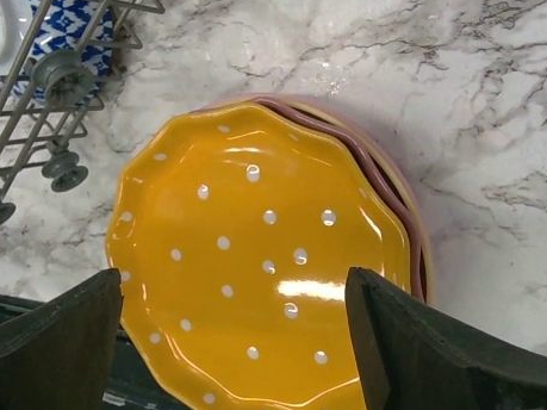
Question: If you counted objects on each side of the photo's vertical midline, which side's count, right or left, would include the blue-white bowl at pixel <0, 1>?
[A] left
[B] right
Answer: [A] left

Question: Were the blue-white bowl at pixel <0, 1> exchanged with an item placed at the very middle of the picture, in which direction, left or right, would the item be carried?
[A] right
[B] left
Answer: [B] left

